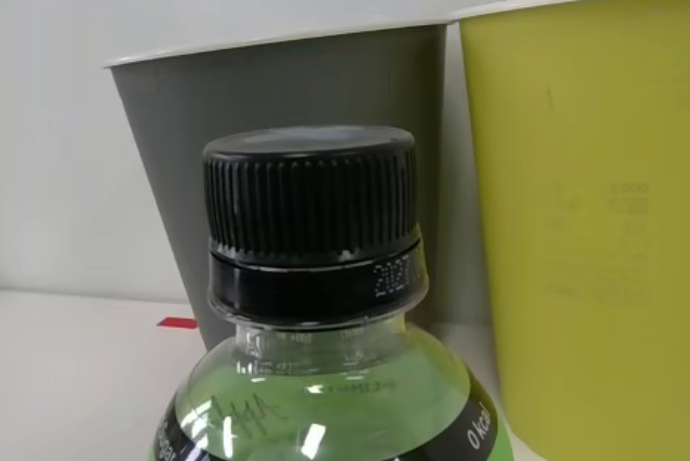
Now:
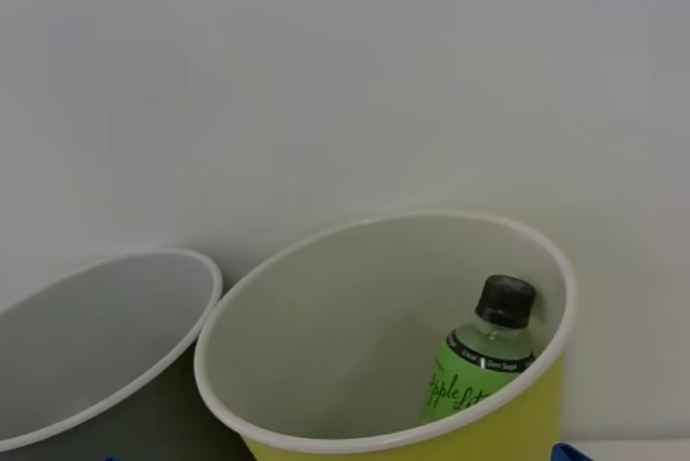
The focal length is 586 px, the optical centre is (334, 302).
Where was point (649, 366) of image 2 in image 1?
out of view
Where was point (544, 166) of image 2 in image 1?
out of view
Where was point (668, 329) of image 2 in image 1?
out of view
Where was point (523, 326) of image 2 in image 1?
out of view
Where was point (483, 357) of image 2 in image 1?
out of view
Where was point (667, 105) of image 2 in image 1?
out of view
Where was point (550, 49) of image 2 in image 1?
out of view
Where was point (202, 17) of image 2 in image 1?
out of view
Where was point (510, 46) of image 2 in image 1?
out of view
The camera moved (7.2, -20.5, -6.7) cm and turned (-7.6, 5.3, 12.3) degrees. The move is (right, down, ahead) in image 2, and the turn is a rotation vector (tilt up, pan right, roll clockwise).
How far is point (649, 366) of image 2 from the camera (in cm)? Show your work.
Same point in image 1: out of view, so can't triangulate
Estimated depth: about 43.2 cm
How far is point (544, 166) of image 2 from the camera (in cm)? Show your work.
Same point in image 1: out of view, so can't triangulate
Estimated depth: about 36.1 cm
